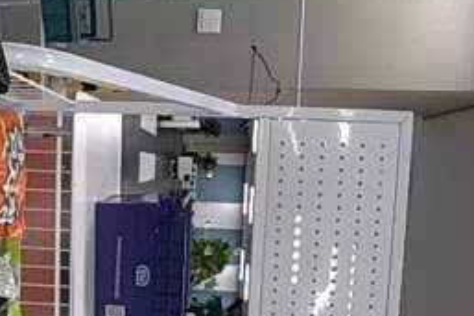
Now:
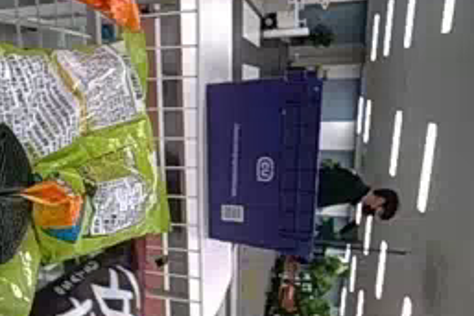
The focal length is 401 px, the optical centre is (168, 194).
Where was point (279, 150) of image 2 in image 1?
[153, 261]
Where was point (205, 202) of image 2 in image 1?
[91, 302]
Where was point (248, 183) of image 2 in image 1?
[128, 287]
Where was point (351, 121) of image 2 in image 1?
[238, 202]
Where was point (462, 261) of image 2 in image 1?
out of view
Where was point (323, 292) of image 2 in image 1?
out of view
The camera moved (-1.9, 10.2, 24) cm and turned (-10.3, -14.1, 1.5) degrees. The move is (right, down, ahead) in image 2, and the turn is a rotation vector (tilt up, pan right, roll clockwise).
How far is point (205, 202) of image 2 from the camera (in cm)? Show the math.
Match in image 1: (91, 302)
Lens distortion: small
Corrected for the turn = (91, 302) rotated by (10.3, 14.1, -1.5) degrees = (193, 227)
Parallax in y = 227 - 202 = 25 px
Pixels from centre = 227 - 194 = 33 px
Depth = (focal length * move down - pixels from centre * move ahead) / parallax = (401 * 10.2 - 33 * 24) / 25 = (4090.2 - 792) / 25 = 3298.2 / 25 = 131.9 cm
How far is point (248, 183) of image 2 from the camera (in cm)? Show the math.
Match in image 1: (128, 287)
Lens distortion: small
Corrected for the turn = (128, 287) rotated by (10.3, 14.1, -1.5) degrees = (229, 213)
Parallax in y = 213 - 183 = 30 px
Pixels from centre = 213 - 194 = 19 px
Depth = (focal length * move down - pixels from centre * move ahead) / parallax = (401 * 10.2 - 19 * 24) / 30 = (4090.2 - 456) / 30 = 3634.2 / 30 = 121.1 cm
